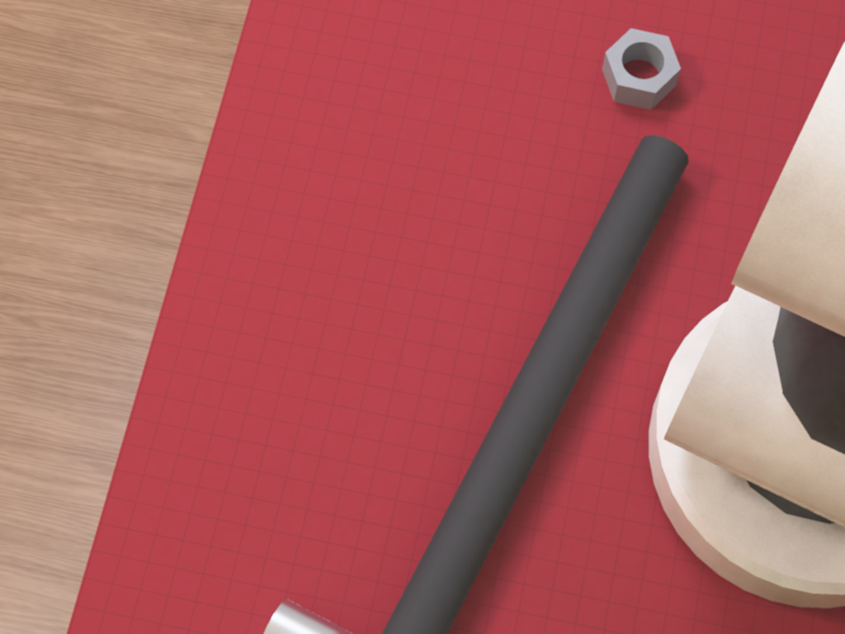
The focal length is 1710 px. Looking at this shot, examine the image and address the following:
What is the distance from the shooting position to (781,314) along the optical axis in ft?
2.042

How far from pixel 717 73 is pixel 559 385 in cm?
19.2

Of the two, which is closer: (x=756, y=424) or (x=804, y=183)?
(x=804, y=183)

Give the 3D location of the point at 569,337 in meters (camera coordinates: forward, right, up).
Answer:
(0.763, 0.066, -0.009)

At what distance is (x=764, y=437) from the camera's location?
0.645 meters

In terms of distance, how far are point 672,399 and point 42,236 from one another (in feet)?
3.159

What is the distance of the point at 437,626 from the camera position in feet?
2.357

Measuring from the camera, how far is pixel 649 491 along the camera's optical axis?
76.3 cm

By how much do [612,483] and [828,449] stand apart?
0.478 ft

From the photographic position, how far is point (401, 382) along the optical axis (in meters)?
0.782

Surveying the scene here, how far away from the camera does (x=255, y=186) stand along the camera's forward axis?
0.818 meters

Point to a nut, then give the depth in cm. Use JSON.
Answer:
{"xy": [645, 51], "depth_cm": 83.6}

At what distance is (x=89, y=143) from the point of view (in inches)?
63.63

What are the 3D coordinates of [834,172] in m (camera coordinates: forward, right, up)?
(0.463, 0.112, 0.039)

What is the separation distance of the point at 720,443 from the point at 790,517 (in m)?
0.083

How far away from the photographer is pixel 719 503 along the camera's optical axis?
725 millimetres

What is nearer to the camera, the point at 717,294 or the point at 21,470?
the point at 717,294

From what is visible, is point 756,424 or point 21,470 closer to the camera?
point 756,424
